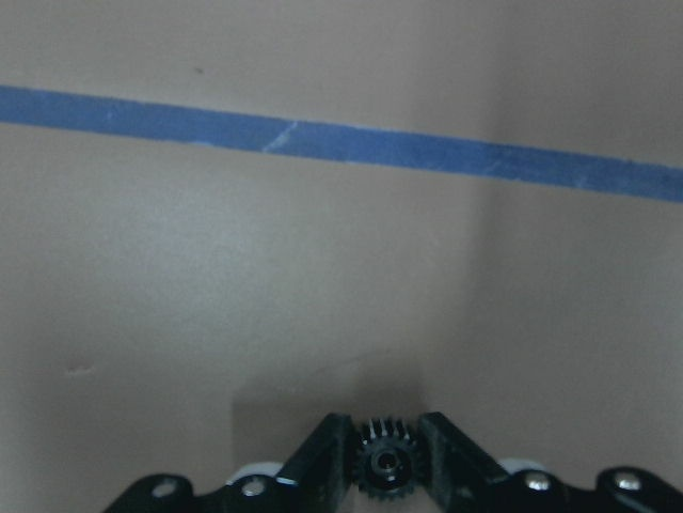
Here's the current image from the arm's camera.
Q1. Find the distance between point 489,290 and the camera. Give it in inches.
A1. Approx. 5.8 in

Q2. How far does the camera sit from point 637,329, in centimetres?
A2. Approx. 15.1 cm

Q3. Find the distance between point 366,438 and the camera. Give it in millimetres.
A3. Approx. 138 mm

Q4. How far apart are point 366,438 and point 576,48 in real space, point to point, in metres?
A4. Approx. 0.125 m

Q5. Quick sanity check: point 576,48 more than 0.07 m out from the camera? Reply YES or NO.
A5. YES

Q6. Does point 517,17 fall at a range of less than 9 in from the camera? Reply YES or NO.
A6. YES

